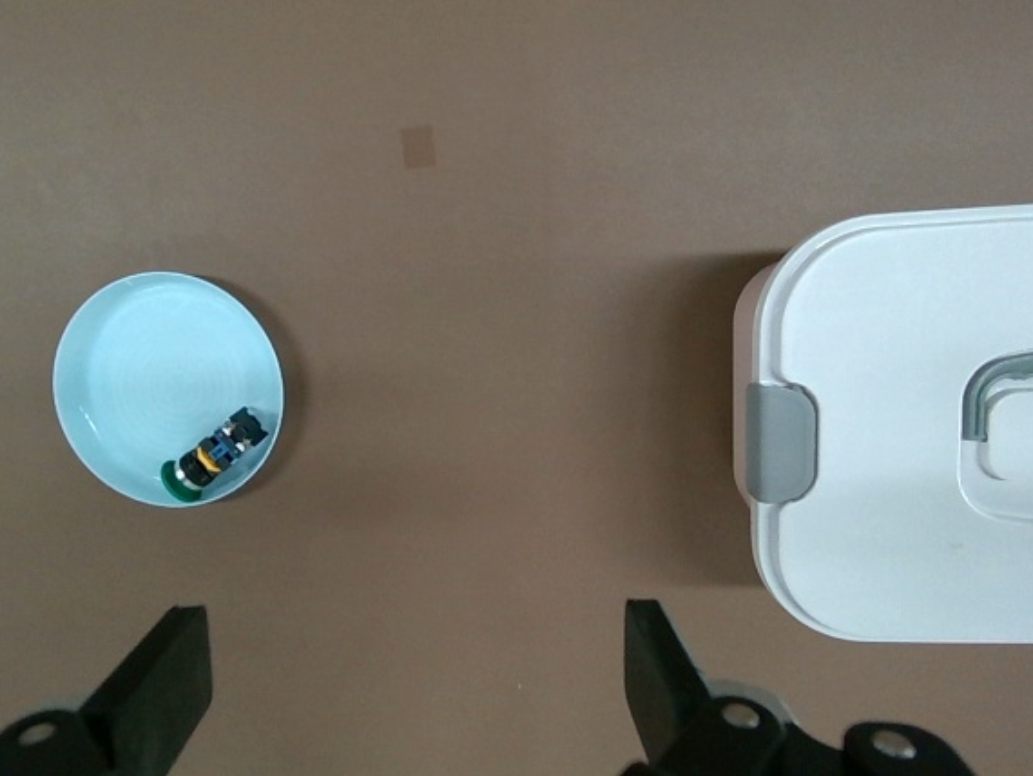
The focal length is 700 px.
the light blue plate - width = 0.186 meters
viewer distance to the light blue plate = 0.555 meters
